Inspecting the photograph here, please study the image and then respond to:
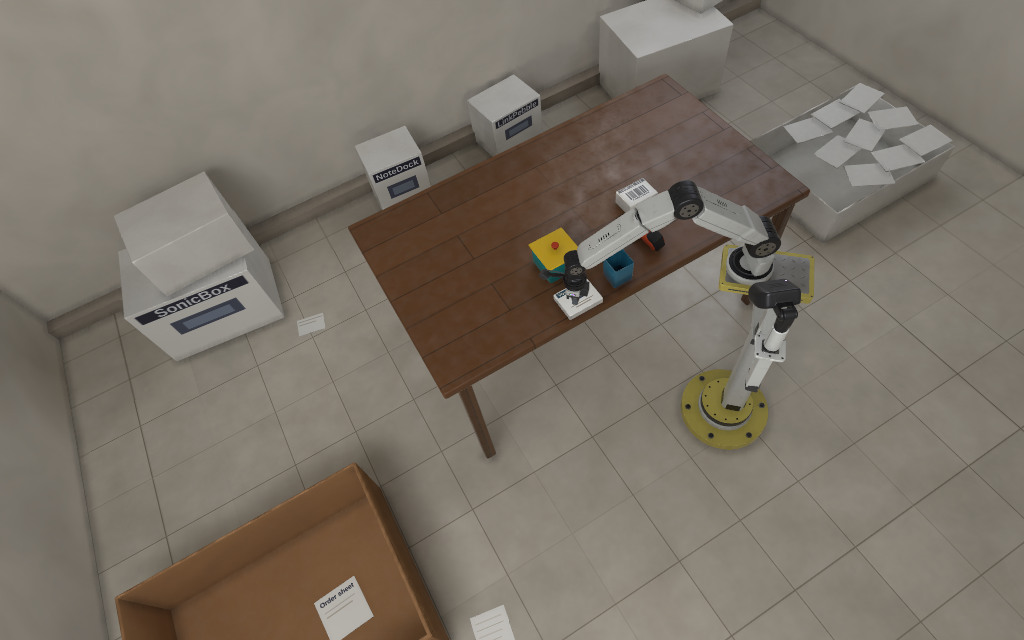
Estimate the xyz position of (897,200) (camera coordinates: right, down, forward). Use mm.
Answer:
(2019, -626, 3169)

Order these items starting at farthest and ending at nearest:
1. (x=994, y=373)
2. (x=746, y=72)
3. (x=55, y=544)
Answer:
(x=746, y=72), (x=994, y=373), (x=55, y=544)

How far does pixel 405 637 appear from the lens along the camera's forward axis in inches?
90.56

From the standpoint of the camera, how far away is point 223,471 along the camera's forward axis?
2753 millimetres

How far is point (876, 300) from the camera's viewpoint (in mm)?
2871

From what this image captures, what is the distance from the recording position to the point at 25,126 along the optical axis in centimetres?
252.5

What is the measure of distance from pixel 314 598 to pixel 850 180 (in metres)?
3.056

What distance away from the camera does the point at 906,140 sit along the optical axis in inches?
118.04

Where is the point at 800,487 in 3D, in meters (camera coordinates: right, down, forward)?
(1.171, 0.680, 2.455)

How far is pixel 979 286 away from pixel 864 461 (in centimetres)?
112.1

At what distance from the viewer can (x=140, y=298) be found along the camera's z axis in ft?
9.183

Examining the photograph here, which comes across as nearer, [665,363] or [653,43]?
[665,363]

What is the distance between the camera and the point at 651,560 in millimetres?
2368

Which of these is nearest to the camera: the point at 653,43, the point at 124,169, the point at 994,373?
the point at 994,373

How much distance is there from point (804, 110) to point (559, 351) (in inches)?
85.27

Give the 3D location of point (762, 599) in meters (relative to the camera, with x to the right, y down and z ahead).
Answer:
(0.934, 1.042, 2.257)

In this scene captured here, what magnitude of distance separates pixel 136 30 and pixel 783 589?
3.375 meters

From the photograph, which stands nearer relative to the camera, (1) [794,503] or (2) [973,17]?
(1) [794,503]

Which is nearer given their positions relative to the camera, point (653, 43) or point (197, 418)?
point (197, 418)

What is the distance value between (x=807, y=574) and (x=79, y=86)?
350.7 centimetres

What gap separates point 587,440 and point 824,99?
8.508ft

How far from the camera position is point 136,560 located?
2.579 metres

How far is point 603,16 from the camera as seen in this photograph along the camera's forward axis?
11.602ft
